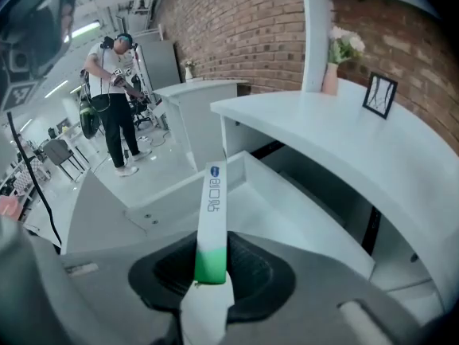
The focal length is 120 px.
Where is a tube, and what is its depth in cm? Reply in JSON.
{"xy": [212, 201], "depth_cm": 10.9}
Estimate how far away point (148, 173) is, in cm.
128.8
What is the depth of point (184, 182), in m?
0.246
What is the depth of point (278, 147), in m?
0.398
